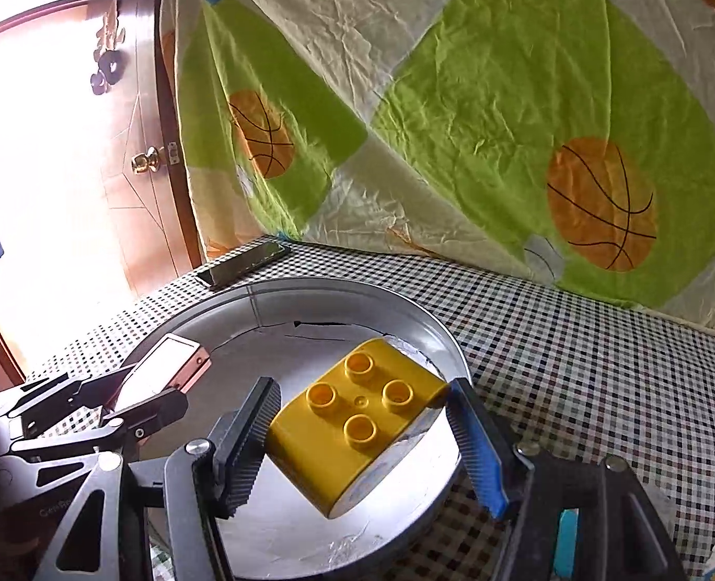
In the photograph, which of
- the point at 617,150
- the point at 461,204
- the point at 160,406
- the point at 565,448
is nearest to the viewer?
the point at 160,406

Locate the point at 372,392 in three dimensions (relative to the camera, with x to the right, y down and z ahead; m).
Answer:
(0.004, 0.030, 0.091)

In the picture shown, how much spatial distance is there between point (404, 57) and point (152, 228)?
0.81 metres

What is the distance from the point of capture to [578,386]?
0.23 metres

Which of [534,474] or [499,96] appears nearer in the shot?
[534,474]

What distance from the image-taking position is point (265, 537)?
14.8cm

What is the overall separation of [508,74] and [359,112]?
20.8 centimetres

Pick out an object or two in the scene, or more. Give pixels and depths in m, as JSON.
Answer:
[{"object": "yellow toy block", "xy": [353, 421], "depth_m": 0.080}]

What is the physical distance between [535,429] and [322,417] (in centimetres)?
20.5

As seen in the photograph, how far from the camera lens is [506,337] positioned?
1.012ft

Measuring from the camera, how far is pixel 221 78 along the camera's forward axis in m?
0.45

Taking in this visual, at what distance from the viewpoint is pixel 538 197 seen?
32.2cm

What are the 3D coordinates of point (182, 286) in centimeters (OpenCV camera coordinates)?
(-28.3, -0.7, 46.6)

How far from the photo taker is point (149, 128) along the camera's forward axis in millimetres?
581

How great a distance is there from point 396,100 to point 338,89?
0.310ft

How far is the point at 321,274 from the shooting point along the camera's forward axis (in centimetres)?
46.3

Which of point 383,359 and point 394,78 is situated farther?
point 394,78

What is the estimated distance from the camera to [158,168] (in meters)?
0.62
